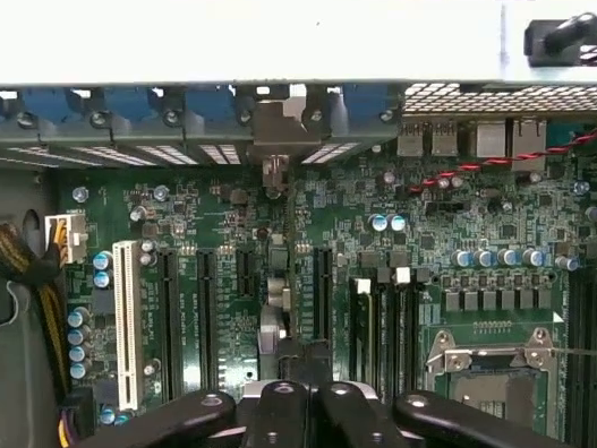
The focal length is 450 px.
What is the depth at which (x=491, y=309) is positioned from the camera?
0.794 feet

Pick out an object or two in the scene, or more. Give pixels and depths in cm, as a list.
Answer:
- empty processor socket [488, 360]: 24.8 cm

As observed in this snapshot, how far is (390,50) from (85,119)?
83 millimetres

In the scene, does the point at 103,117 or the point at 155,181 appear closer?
the point at 103,117

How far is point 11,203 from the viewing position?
7.43 inches

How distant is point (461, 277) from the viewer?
9.67 inches

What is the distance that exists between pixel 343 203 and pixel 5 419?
18.4 cm

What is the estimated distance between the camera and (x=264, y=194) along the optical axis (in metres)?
0.233

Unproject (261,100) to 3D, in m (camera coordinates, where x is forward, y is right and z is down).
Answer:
(0.125, -0.011, -0.035)

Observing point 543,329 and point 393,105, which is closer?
point 393,105

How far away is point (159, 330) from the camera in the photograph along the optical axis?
0.230 m

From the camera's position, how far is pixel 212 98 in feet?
0.369

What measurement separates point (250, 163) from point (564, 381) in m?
0.214

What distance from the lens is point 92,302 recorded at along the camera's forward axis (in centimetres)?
22.4

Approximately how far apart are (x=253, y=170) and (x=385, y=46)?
15.1 centimetres

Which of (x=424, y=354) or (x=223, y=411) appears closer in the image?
(x=223, y=411)

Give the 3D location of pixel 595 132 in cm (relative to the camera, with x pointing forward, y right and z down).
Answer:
(22.9, 14.9, -4.6)

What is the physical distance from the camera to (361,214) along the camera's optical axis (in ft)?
0.783
